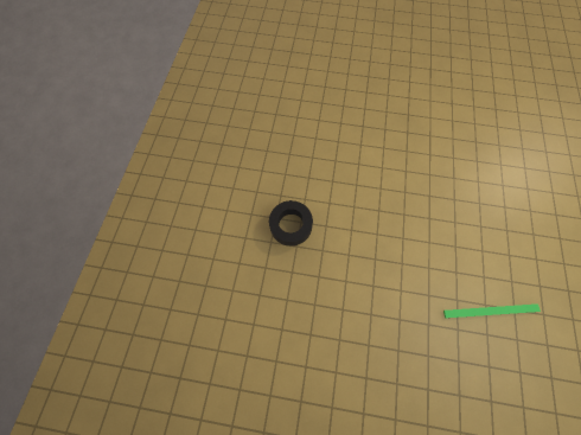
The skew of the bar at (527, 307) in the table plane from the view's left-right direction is 3 degrees.
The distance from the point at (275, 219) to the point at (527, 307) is 12.5 inches.
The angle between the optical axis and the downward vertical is 21 degrees.
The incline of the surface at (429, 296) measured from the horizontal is 0 degrees.
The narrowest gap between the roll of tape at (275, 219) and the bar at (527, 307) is 7.2 inches.
